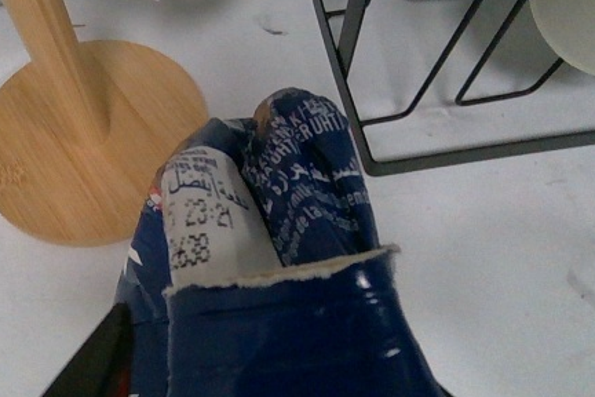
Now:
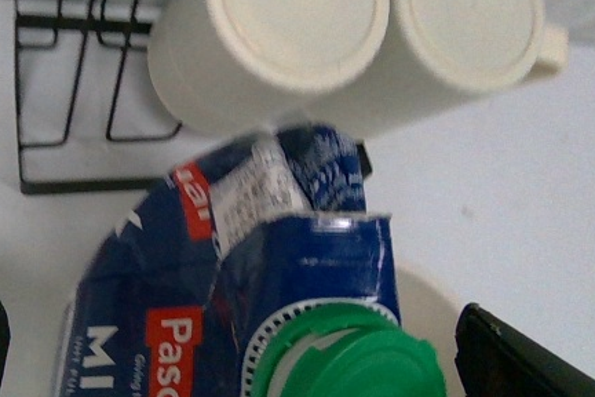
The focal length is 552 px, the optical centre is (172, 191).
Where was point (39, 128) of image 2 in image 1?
[369, 102]
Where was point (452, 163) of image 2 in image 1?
out of view
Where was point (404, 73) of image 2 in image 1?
out of view
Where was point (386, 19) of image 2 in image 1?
out of view
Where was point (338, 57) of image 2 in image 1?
out of view
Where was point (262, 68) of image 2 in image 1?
out of view
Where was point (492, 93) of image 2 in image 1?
out of view
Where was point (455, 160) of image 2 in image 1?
out of view
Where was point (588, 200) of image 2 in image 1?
out of view
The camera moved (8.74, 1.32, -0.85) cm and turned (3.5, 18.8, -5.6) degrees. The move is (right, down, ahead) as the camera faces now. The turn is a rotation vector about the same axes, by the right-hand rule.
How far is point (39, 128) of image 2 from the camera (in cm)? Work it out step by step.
In image 1: (369, 102)
Lens distortion: small
Corrected for the turn = (369, 102) rotated by (-3.5, -18.8, 5.6) degrees = (185, 151)
Parallax in x = 185 - 39 = 146 px
Pixels from centre = 185 - 172 = 13 px
Depth = (focal length × move right - pixels from centre × move ahead) / parallax = (552 × 8.74 - 13 × (-0.85)) / 146 = (4824.48 - (-11.05)) / 146 = 4835.53 / 146 = 33.1 cm
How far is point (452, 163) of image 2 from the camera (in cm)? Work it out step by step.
In image 1: out of view, so can't triangulate
Estimated depth ≈ 40.4 cm
